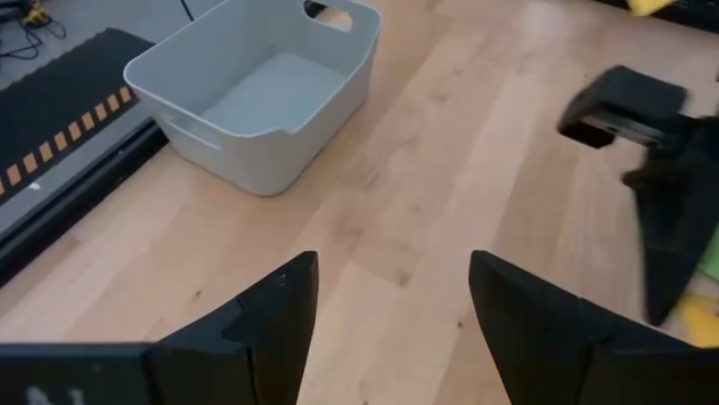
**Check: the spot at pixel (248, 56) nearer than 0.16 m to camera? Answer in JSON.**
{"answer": false}

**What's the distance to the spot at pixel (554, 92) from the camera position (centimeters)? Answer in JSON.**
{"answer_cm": 40.3}

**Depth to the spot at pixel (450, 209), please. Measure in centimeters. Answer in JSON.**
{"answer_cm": 31.2}

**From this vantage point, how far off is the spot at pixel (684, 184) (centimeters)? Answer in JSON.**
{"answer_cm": 16.5}

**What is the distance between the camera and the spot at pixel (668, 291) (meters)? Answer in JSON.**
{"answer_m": 0.165}

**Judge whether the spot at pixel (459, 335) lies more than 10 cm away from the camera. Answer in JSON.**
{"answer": true}

